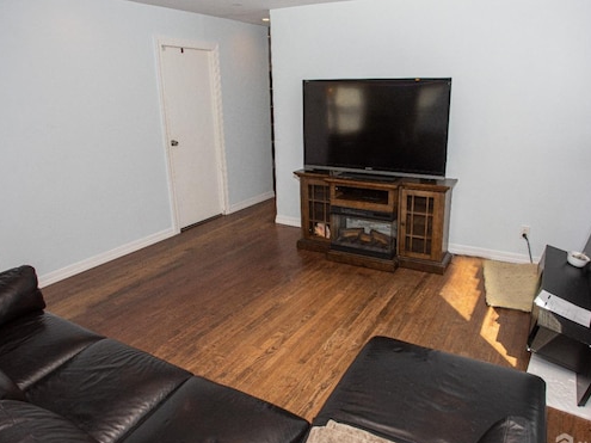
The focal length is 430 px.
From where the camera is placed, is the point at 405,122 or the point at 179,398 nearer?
the point at 179,398

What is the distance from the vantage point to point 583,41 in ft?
10.4

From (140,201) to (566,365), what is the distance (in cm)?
380

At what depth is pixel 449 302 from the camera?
125 inches

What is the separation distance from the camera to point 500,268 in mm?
3683

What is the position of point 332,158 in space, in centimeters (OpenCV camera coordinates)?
(35, -60, 407)

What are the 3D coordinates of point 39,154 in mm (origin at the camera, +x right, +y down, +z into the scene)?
(-2048, -537, 3465)

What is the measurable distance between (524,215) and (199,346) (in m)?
2.88

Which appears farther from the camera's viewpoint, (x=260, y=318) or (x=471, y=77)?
(x=471, y=77)

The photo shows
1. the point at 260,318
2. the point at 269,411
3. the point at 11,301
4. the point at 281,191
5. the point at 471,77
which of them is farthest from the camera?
the point at 281,191

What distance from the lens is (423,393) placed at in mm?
1633

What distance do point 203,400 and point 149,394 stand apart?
0.23 metres

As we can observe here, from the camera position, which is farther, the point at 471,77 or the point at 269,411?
the point at 471,77

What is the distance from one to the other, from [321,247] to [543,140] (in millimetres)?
2110

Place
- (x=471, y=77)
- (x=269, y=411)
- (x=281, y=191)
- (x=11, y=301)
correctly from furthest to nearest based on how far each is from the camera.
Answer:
(x=281, y=191) → (x=471, y=77) → (x=11, y=301) → (x=269, y=411)

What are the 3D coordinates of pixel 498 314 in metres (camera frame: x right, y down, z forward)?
(1.41, 0.65, 2.99)

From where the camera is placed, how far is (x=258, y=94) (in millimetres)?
5691

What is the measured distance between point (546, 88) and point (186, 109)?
346 cm

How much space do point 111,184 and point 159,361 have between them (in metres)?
2.64

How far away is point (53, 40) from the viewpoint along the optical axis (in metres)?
3.43

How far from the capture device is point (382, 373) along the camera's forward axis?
69.2 inches

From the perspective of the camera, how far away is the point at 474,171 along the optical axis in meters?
3.80

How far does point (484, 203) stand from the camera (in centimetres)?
384
